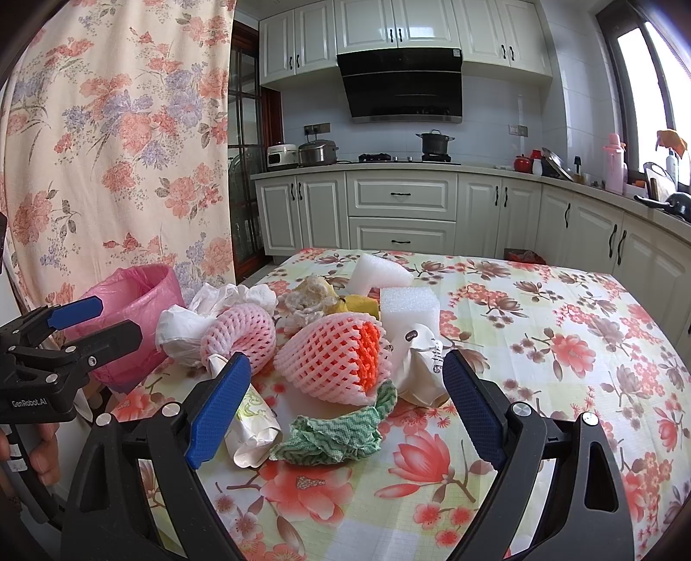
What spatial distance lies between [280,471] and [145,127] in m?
0.72

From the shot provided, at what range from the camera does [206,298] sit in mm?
323

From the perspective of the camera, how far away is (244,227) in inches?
87.75

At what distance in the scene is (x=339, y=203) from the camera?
1.80 meters

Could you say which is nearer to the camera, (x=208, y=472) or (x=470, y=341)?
(x=208, y=472)

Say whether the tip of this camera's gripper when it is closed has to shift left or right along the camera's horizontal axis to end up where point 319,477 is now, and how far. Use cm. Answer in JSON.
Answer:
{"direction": "left", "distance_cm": 2.3}

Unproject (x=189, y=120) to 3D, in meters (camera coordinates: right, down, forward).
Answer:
(-0.430, -0.450, 0.530)

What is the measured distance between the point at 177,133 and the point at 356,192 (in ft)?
4.38

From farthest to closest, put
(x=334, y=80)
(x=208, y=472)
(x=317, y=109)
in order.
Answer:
(x=317, y=109) → (x=334, y=80) → (x=208, y=472)

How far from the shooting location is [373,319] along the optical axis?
0.736 ft

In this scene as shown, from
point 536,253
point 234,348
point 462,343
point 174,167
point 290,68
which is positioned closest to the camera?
point 234,348

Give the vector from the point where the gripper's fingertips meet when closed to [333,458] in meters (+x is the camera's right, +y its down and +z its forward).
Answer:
(-0.011, 0.095, 0.042)

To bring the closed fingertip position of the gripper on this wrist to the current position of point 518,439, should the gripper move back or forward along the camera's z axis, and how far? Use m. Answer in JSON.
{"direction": "back", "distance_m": 0.075}

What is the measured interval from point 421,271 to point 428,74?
71.15 inches

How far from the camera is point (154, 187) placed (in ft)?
1.61

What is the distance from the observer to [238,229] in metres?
2.16

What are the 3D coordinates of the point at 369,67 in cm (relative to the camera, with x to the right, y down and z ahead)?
(16.4, -160.1, 147.1)

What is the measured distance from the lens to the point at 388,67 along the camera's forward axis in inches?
56.61

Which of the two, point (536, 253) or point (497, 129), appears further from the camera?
point (497, 129)

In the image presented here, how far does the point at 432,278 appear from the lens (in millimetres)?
455

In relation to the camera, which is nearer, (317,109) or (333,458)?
(333,458)

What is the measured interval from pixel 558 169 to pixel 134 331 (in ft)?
5.78

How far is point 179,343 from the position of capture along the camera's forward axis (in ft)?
0.86

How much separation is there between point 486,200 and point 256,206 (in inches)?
75.02

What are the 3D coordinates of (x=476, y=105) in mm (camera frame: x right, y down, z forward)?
(1038, -1443, 1592)

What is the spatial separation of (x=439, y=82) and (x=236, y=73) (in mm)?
1708

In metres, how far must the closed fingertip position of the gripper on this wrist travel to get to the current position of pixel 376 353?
0.09
